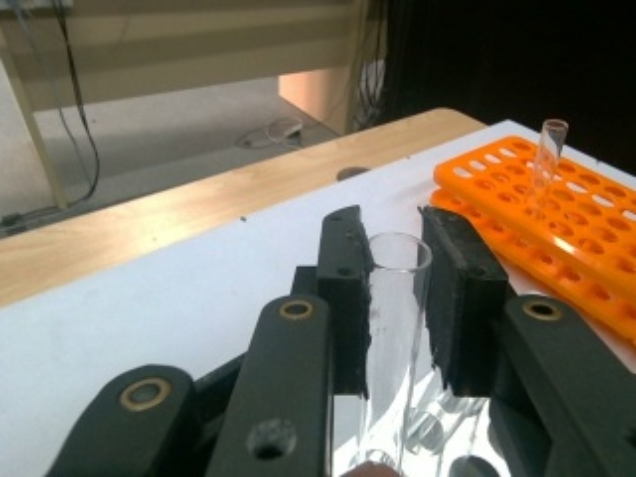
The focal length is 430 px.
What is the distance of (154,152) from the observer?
5.855 feet

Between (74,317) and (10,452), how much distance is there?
0.271 feet

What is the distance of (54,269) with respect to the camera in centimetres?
33.5

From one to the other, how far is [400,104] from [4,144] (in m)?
1.535

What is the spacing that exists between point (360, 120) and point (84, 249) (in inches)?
62.77

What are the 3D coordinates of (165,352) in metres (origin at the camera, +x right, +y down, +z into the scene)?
(-0.089, 0.067, 0.260)

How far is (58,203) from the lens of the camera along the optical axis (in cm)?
144.4

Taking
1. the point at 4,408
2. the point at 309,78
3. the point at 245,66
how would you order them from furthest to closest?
the point at 309,78
the point at 245,66
the point at 4,408

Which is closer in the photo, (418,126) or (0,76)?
(418,126)

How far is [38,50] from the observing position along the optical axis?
1186 mm

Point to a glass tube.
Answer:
(390, 336)

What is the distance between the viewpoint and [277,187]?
439 millimetres

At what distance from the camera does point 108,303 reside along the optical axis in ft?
0.942

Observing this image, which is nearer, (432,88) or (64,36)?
(64,36)

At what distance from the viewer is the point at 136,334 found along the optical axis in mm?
269

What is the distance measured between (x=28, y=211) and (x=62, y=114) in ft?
1.115

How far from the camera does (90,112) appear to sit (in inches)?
80.52

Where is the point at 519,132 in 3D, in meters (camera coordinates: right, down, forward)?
(0.253, -0.133, 0.522)
